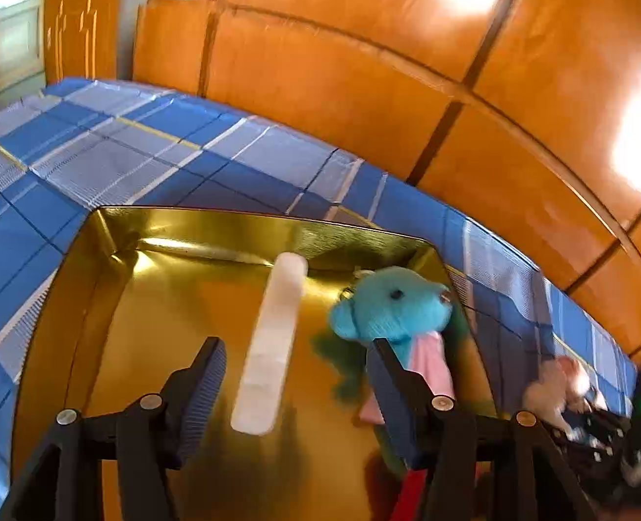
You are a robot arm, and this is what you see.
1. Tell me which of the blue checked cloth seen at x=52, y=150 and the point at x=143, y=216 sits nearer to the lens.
the point at x=143, y=216
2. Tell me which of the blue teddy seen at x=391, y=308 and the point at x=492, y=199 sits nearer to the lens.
the blue teddy seen at x=391, y=308
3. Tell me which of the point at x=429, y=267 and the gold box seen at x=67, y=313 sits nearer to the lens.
the gold box seen at x=67, y=313
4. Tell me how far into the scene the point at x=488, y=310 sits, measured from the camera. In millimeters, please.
297 millimeters
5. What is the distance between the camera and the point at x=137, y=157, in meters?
0.289 meters
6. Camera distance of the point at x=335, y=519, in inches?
5.4 inches
